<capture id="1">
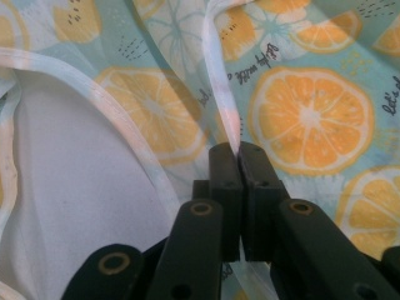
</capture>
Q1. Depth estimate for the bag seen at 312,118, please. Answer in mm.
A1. about 115 mm

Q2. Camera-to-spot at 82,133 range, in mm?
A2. about 117 mm

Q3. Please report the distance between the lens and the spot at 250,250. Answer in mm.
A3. about 78 mm

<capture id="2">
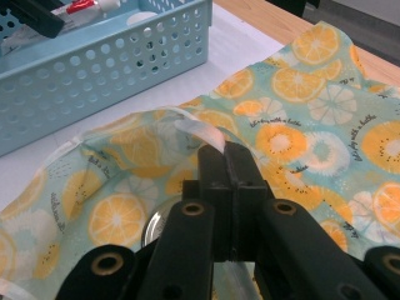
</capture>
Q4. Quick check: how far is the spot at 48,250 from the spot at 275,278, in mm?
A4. about 179 mm

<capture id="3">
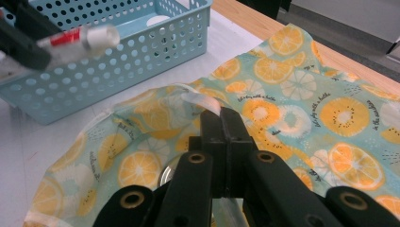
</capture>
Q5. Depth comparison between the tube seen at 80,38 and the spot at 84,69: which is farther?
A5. the spot at 84,69

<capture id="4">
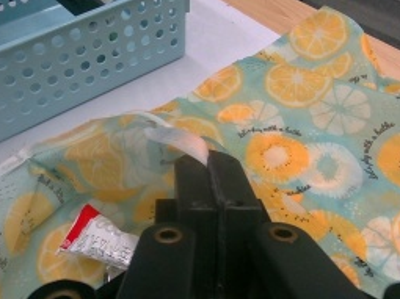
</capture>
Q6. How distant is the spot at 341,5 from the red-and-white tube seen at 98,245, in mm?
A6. about 1764 mm

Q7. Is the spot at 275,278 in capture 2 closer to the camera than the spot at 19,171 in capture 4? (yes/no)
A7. yes

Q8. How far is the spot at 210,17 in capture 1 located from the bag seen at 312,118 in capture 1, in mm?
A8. about 63 mm

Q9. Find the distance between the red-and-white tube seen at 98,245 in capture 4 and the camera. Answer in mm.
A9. about 180 mm

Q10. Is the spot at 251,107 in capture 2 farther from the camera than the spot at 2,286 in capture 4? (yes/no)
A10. yes

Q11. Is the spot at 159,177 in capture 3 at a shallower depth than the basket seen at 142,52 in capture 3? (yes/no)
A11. yes

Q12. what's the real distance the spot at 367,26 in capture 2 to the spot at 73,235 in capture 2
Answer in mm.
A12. about 1753 mm

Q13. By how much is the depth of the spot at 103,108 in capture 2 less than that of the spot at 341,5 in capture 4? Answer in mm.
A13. 1332 mm

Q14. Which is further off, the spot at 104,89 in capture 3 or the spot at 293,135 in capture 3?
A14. the spot at 104,89 in capture 3

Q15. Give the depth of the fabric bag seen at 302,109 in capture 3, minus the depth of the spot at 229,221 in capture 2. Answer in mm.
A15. 174 mm

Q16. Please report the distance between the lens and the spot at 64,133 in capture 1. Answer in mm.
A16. about 119 mm

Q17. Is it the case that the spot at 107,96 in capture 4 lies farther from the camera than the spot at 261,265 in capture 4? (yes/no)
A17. yes

